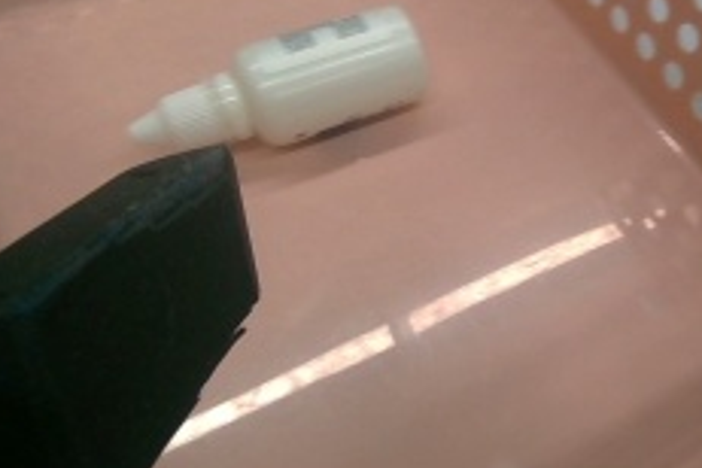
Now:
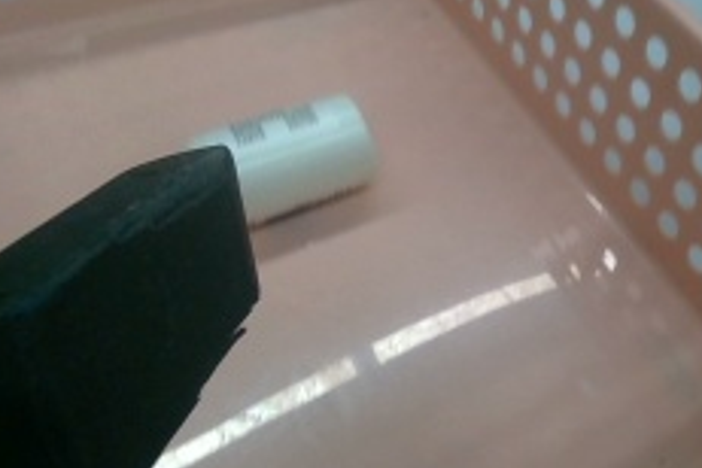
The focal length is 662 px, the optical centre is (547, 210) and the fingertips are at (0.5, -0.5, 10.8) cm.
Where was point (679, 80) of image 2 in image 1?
out of view
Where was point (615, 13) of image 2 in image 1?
out of view
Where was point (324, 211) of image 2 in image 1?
[375, 127]
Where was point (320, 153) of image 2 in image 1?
[370, 69]
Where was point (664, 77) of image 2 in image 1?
out of view
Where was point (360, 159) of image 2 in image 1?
[410, 76]
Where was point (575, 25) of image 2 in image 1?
out of view
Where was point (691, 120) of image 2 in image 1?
out of view
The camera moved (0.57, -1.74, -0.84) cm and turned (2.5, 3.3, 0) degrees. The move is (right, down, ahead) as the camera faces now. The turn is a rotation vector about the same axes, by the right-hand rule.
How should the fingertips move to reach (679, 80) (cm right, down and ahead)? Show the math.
Same point in image 1: out of view, so can't triangulate
Estimated depth ≈ 18.7 cm
Right of the camera = (x − centre x) × depth ÷ focal length = (679 − 547) × 18.7 ÷ 662 = 3.7 cm
Down from the camera = (y − centre y) × depth ÷ focal length = (80 − 210) × 18.7 ÷ 662 = -3.7 cm
From the fingertips = (right, down, depth) − fingertips = (3.7, -3.7, 18.7) − (0.5, -0.5, 10.8) = (3.2, -3.2, 7.9) cm
If I closed now, would that point be between the fingertips? no
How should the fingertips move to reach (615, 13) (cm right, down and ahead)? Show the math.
Same point in image 1: out of view, so can't triangulate
Estimated depth ≈ 19.9 cm
Right of the camera = (x − centre x) × depth ÷ focal length = (615 − 547) × 19.9 ÷ 662 = 2.0 cm
Down from the camera = (y − centre y) × depth ÷ focal length = (13 − 210) × 19.9 ÷ 662 = -5.9 cm
From the fingertips = (right, down, depth) − fingertips = (2.0, -5.9, 19.9) − (0.5, -0.5, 10.8) = (1.5, -5.4, 9.1) cm
If I closed now, would that point be between the fingertips? no
